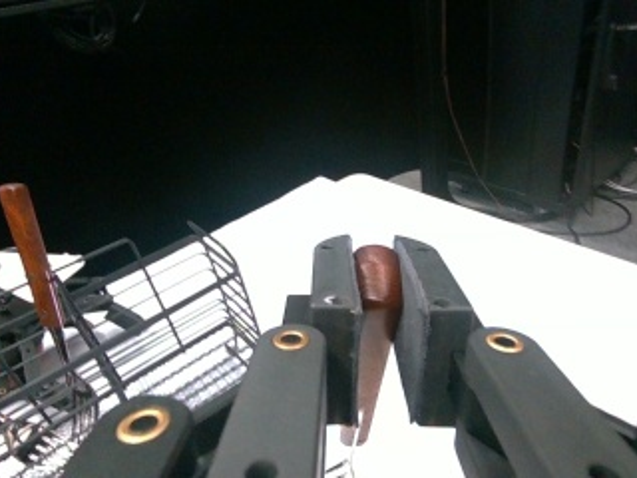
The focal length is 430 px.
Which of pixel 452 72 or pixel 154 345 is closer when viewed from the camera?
pixel 154 345

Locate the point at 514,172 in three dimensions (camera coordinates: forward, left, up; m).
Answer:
(1.586, -0.728, 0.248)

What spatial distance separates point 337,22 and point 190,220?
724 mm

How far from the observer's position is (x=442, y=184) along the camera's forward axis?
1704mm

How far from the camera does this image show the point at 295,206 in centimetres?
65.1

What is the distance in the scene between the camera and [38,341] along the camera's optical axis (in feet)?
1.257

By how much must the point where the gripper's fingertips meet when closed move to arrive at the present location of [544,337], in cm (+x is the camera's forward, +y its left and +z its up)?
(25.6, -18.4, -7.7)

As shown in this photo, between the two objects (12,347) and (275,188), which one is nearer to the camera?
(12,347)

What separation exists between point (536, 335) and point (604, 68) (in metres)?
1.302

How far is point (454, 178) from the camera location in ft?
5.722

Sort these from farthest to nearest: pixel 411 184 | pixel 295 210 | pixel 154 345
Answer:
pixel 411 184
pixel 295 210
pixel 154 345

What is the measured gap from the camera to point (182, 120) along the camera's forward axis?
1088mm

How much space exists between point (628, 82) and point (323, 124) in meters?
1.135

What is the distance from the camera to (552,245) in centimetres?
48.7

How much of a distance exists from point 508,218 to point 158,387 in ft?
5.020

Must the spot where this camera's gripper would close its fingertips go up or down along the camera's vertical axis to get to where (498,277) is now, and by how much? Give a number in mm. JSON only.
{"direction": "down", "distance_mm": 32}

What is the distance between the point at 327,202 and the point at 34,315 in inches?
15.47

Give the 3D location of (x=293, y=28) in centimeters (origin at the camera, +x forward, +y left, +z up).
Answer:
(119.8, 6.8, 58.4)

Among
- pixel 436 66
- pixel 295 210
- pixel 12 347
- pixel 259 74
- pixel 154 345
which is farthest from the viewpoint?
pixel 436 66

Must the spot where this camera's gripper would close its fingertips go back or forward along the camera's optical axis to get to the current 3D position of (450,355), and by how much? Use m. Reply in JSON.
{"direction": "back", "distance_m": 0.036}

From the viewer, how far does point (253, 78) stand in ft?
3.839

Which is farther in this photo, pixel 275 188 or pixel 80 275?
pixel 275 188

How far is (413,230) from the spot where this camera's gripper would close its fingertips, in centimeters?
44.4

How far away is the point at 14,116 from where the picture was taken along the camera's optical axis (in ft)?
2.901

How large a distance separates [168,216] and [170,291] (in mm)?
678

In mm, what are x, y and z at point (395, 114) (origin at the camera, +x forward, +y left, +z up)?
(1551, -277, 449)

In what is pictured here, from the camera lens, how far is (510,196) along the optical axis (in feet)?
5.391
